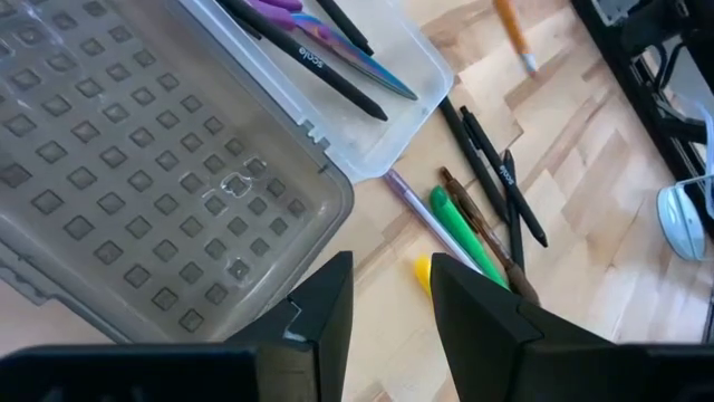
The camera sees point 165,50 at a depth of 20.7 cm.
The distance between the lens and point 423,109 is 27.7 cm.
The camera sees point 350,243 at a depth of 24.0 cm.
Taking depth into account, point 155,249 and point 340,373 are 14.1 cm apart.
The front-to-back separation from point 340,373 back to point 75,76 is 9.9 cm.
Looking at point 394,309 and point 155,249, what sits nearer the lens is point 155,249.
